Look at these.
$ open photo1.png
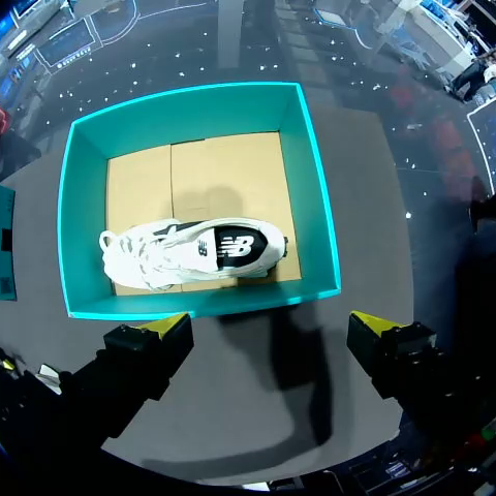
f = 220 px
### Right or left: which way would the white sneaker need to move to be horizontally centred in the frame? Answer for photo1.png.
right

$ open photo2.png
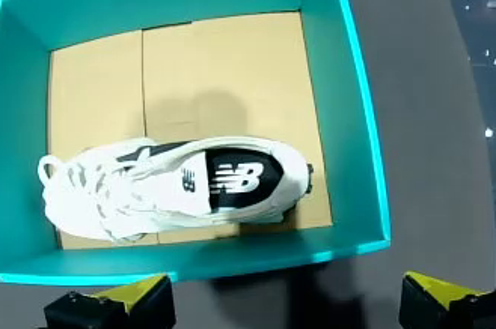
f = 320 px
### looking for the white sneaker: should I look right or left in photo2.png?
left

